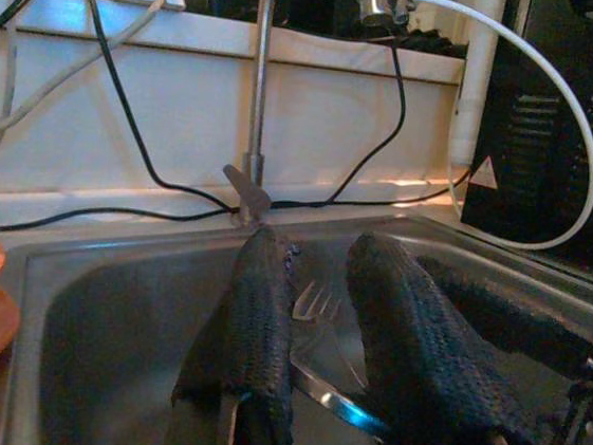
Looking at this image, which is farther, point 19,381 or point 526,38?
point 526,38

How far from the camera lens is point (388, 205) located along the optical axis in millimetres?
698

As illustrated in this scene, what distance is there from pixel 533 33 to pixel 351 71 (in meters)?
0.222

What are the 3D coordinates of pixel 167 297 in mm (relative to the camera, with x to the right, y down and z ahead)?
(-140, 81, 455)

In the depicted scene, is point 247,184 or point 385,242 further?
point 247,184

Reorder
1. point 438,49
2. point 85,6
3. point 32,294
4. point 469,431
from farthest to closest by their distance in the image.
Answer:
point 438,49 > point 85,6 > point 32,294 > point 469,431

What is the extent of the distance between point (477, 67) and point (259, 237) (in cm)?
57.9

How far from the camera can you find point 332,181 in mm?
657

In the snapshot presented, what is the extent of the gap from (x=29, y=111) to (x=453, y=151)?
20.95 inches

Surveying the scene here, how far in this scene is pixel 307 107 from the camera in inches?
23.22

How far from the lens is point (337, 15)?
1.976ft

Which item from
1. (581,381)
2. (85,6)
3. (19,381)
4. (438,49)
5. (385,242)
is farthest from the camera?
(438,49)

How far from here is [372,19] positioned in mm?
332

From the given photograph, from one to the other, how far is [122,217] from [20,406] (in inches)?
11.73

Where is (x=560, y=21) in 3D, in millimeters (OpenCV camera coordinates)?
(296, -226, 487)

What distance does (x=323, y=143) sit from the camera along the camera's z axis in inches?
24.61

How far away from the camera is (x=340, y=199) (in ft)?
2.181

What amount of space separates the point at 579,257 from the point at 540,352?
0.396m

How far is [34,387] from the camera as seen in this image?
9.43 inches

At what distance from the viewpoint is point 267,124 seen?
1.867 feet

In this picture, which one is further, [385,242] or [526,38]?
[526,38]

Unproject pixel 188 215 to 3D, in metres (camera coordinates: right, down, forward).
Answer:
(-0.136, -0.009, 0.530)

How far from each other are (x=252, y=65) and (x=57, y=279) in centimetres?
32.7
